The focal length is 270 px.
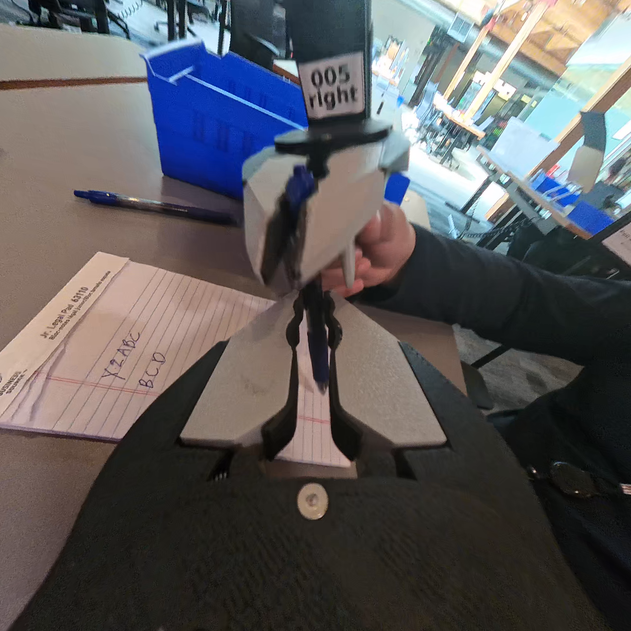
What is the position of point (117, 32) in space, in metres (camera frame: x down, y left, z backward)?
(-3.138, 2.196, -2.953)

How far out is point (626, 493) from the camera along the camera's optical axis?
22.6cm

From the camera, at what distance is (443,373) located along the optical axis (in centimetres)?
26.9

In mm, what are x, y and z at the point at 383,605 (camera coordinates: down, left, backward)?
(42, -10, -39)

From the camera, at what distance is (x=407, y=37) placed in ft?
16.153

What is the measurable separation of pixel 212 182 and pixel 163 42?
4.800 meters

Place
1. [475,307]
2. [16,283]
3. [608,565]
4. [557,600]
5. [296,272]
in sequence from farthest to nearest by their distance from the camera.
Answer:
[475,307] → [608,565] → [16,283] → [296,272] → [557,600]

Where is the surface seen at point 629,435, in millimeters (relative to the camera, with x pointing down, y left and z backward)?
(112, -293, -248)

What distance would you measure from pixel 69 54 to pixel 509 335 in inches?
30.42

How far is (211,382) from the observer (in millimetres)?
79

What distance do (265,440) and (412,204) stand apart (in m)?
0.635

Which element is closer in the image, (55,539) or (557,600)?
(557,600)

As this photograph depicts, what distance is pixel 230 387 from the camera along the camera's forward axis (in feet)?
0.254

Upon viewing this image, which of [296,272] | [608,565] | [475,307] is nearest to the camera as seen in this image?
[296,272]

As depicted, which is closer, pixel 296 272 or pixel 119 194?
pixel 296 272

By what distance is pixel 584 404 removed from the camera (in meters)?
0.291

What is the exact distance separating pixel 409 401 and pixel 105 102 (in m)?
0.532

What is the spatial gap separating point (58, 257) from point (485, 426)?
0.884 feet

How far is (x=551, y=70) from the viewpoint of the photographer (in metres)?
4.704

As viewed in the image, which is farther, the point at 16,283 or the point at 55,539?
the point at 16,283

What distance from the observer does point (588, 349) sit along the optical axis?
0.315 metres

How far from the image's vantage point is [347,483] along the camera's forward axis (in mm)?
52

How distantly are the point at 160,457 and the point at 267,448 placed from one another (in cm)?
2.5
